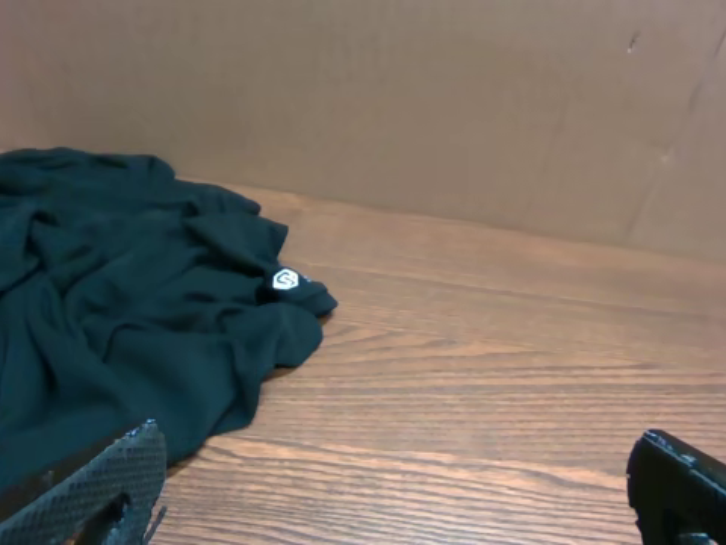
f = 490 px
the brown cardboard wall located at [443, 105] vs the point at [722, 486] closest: point at [722, 486]
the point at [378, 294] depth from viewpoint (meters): 0.450
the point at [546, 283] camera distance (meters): 0.516
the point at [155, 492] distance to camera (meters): 0.096
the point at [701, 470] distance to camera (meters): 0.071
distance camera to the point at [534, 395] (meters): 0.362
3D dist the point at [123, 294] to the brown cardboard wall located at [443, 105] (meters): 0.380
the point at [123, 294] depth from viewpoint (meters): 0.341
